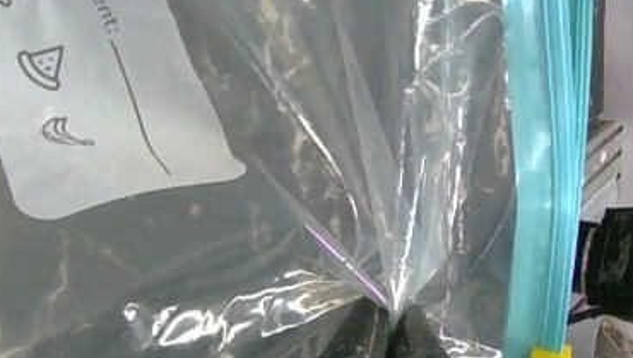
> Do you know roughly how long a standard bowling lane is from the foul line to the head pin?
About 18 metres (60 feet).
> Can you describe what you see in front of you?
I see a clear plastic zip bag being pinched near the bottom by a dark gripper, with a white label showing small food drawings at the upper left.
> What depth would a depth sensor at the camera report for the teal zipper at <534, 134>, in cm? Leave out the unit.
13.7
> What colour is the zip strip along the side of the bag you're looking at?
Teal, or light blue-green.
